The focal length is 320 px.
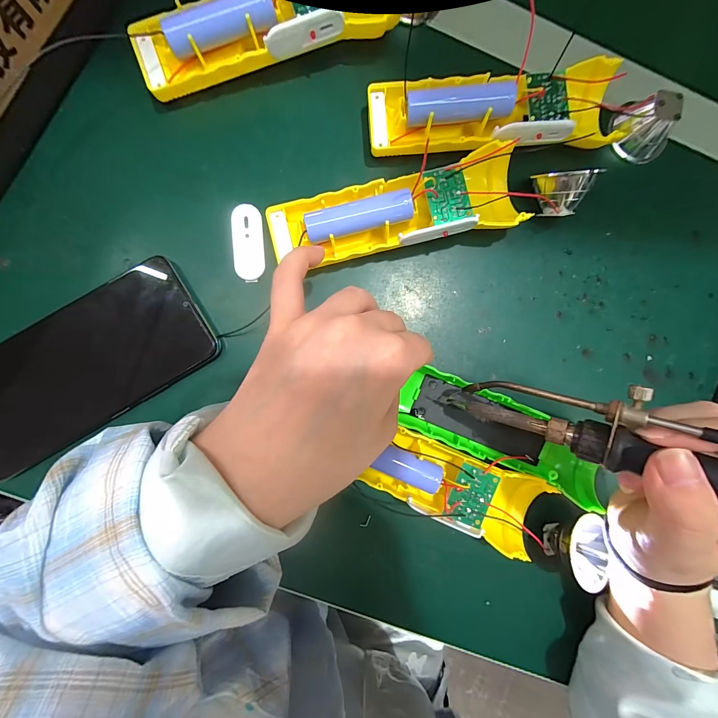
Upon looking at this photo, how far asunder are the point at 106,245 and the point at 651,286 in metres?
0.383

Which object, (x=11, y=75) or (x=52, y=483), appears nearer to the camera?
(x=52, y=483)

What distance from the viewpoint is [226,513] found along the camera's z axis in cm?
11.2

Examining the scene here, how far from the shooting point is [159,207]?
213mm

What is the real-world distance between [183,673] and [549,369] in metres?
0.281

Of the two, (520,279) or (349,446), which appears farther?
(520,279)

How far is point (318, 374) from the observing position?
5.00 inches

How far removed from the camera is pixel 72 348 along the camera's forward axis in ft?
1.033

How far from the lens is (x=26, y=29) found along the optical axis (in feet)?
0.570

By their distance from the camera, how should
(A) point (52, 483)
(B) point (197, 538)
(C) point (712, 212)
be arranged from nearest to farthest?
1. (B) point (197, 538)
2. (A) point (52, 483)
3. (C) point (712, 212)

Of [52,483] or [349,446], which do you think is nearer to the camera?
[349,446]

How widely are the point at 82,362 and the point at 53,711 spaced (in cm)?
30.1

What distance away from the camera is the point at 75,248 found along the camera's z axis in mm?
209

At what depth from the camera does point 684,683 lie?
16.9cm

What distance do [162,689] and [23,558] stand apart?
0.286 ft

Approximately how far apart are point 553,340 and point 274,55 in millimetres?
263

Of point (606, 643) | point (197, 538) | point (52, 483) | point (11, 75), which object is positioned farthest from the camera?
point (606, 643)

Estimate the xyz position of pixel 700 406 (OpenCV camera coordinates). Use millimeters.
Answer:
(150, 21, 140)

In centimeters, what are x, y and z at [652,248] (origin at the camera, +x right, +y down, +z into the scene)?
(21.4, -8.0, 23.3)

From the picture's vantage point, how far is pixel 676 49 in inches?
27.19

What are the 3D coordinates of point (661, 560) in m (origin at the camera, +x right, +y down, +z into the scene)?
(0.131, 0.087, 0.138)

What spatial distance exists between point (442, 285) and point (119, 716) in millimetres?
270

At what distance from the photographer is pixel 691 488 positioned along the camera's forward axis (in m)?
0.121
